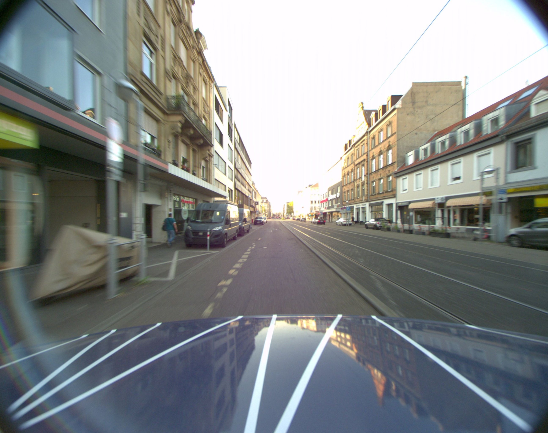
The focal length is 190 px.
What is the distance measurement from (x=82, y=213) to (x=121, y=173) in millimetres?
2531

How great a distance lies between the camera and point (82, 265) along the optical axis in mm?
3471

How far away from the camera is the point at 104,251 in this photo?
143 inches

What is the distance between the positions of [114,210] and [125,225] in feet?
2.40

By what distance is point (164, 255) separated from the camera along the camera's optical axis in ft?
28.2

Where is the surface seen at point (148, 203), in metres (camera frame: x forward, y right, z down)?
(10.34, -6.81, -0.79)

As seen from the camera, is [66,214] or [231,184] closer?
[66,214]

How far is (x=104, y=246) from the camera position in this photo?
406 cm

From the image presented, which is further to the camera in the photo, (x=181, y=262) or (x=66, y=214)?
(x=66, y=214)

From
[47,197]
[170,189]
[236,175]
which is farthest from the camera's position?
[236,175]

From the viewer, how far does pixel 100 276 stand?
12.4 feet

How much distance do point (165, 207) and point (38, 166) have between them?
614 cm

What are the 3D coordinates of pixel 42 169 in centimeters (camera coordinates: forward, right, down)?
(542, -656, -140)

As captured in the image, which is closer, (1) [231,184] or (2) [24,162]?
(2) [24,162]

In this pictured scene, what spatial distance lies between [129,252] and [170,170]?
5873 mm

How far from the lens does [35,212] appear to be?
5.34m

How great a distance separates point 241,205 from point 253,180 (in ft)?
95.7

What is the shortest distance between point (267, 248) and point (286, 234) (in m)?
8.43

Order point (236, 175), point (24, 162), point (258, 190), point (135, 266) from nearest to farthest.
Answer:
point (135, 266) < point (24, 162) < point (236, 175) < point (258, 190)

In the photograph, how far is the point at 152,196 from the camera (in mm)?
10661

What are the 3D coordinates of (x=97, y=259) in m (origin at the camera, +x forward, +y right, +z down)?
(3.66, -3.37, 0.78)

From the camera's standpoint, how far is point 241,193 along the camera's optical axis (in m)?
38.5

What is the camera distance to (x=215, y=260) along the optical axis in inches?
309
